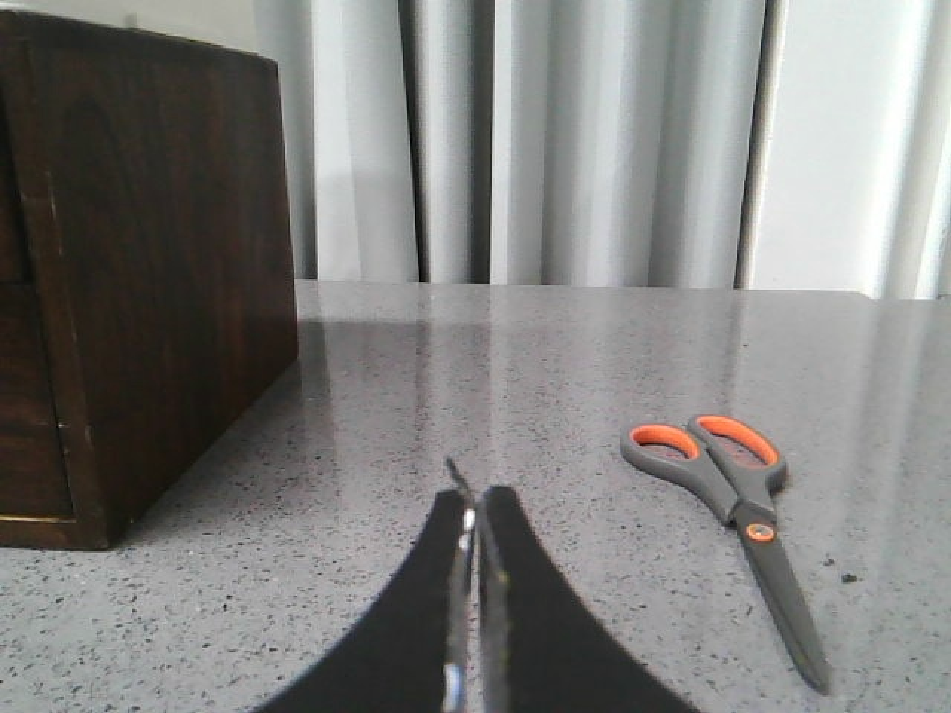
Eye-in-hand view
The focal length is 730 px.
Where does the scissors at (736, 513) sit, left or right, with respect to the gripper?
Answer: Right, no doubt.
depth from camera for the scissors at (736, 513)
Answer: Maybe 32.4cm.
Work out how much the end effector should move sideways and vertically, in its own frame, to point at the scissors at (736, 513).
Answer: Shift 11.5cm to the right and 11.4cm down.
